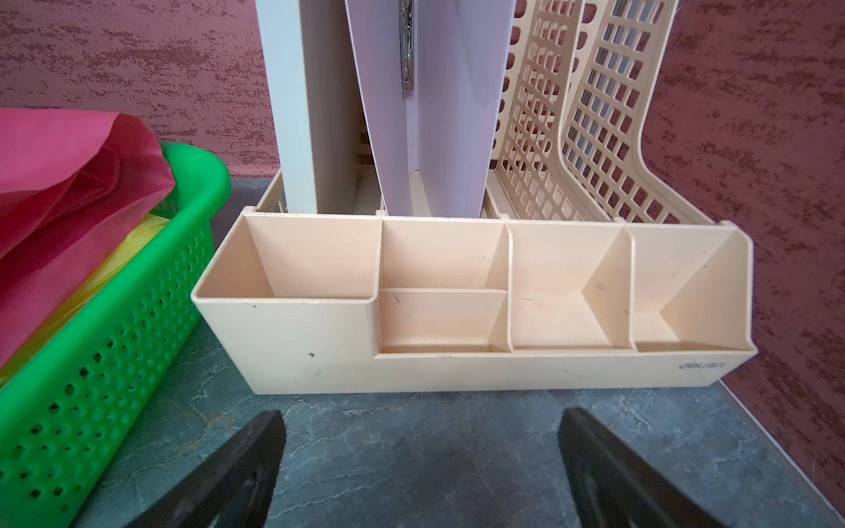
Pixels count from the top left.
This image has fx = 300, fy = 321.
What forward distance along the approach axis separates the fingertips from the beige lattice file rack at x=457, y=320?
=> 100 mm.
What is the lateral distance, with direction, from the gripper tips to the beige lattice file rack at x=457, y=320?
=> Close to 26 mm right.
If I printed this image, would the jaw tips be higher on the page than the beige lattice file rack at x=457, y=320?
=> No.
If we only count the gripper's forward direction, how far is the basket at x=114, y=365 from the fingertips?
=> It's 48 mm.
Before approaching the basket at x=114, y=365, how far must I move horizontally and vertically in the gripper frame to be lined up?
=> Go 154 mm left and 23 mm down.
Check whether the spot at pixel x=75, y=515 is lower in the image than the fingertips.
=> Yes.
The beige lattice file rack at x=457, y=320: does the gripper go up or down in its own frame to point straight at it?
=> You'd move down.
